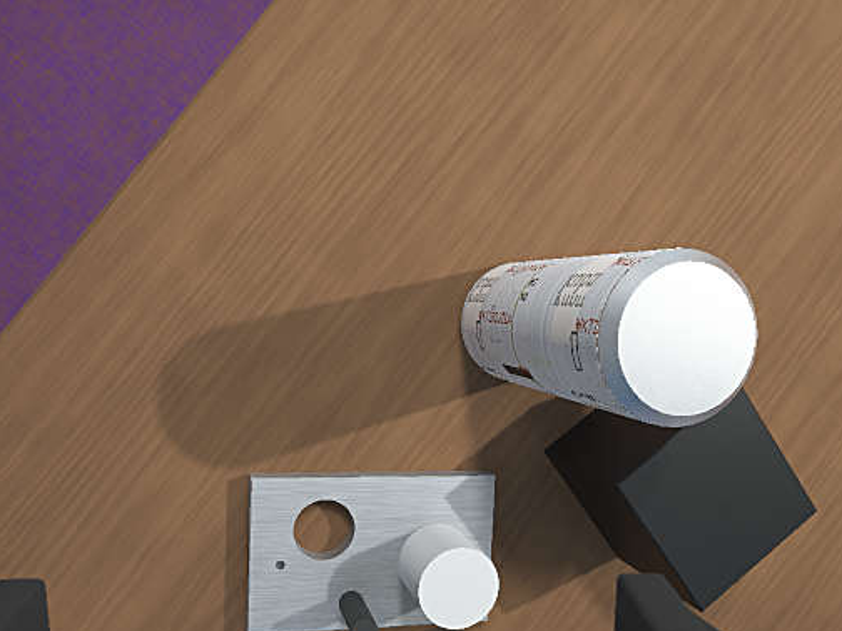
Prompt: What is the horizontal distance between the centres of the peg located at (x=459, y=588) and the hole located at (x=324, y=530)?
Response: 5 cm

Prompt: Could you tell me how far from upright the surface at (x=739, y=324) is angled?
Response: 90°

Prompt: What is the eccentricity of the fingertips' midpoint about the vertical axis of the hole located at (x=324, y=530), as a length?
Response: 5 cm

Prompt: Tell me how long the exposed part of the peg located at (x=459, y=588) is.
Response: 3 cm

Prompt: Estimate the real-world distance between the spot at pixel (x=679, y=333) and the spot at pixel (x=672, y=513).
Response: 11 cm

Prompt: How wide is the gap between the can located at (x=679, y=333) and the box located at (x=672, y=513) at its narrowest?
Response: 3 cm

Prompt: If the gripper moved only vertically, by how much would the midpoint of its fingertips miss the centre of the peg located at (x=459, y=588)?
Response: 10 cm

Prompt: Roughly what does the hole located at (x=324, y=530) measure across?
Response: 3 cm

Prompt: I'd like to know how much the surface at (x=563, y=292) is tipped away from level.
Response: 90°

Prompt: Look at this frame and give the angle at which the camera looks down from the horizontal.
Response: 75°

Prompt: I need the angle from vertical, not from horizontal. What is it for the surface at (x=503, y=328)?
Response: 0°

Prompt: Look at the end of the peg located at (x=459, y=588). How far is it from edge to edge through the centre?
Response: 3 cm

